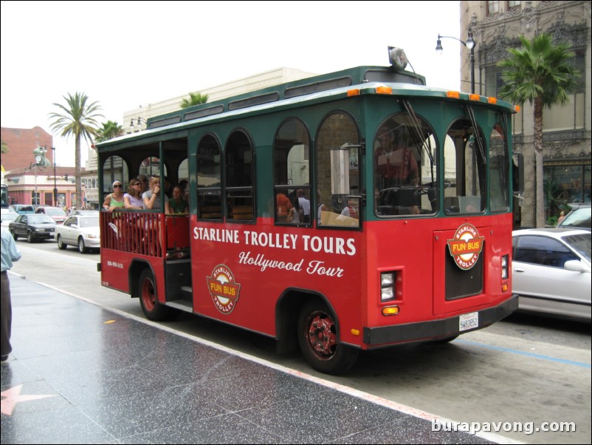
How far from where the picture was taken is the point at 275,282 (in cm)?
630

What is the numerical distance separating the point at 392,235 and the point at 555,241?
3.92 metres

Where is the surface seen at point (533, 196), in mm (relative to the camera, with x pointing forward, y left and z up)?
(25062, -10859, 1199)

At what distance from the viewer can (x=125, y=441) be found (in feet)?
13.6

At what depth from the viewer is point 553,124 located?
84.6 feet

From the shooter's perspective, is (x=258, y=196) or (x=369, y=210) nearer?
(x=369, y=210)

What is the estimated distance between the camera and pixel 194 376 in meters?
5.74

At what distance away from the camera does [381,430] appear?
4.27 m

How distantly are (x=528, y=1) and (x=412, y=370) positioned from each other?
76.0 feet

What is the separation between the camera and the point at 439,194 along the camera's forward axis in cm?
559

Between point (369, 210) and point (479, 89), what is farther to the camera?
point (479, 89)

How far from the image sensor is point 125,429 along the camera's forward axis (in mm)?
4352

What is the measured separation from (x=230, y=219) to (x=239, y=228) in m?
0.24

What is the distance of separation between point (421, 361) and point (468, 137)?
2.64 metres

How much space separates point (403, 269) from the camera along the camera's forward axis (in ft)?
17.4

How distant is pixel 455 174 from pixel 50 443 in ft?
14.8

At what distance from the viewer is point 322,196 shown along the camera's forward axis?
5.63 meters

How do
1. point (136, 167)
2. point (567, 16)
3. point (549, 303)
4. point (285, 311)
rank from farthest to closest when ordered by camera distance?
point (567, 16), point (136, 167), point (549, 303), point (285, 311)

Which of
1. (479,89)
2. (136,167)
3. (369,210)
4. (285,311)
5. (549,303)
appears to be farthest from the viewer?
(479,89)

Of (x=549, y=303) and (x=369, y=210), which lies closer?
(x=369, y=210)

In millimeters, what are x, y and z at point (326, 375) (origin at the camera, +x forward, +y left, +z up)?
(5844, -327, -1626)

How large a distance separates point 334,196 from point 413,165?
2.78ft

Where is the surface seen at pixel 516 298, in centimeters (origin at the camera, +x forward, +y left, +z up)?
(647, -260, -89)
